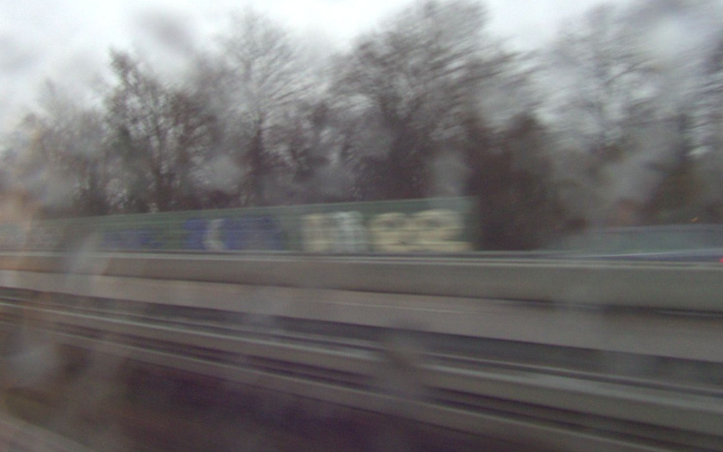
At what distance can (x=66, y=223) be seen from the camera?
3701 centimetres

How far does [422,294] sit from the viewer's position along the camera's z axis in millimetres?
3380

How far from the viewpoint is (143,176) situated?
37991 mm

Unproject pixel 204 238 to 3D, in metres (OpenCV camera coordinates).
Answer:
(-7.55, 0.58, 28.58)

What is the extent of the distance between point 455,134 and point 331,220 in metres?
5.88

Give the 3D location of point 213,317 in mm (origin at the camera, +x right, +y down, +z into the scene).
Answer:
(-2404, 1438, 9640)

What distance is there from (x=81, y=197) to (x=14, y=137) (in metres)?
5.97

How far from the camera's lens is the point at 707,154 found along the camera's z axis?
30184mm

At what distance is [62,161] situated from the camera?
39103 mm

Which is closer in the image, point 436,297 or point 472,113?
point 436,297

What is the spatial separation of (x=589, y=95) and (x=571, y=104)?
3.53 m

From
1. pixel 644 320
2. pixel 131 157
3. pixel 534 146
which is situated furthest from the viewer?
pixel 131 157

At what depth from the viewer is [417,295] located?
3455 mm

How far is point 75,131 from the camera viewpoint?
3912 cm

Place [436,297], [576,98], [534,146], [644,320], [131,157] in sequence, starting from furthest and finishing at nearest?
[131,157]
[534,146]
[576,98]
[436,297]
[644,320]

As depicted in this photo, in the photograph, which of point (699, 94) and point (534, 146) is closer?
point (699, 94)

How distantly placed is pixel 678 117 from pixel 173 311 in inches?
977

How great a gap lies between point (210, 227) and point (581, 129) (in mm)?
18833

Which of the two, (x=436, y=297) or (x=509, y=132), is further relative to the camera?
(x=509, y=132)

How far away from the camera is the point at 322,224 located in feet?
79.7

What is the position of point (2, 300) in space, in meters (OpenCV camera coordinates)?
(-4.17, 0.84, 6.66)

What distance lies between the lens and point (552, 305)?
3.16 metres

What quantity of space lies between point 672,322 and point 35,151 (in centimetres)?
4620
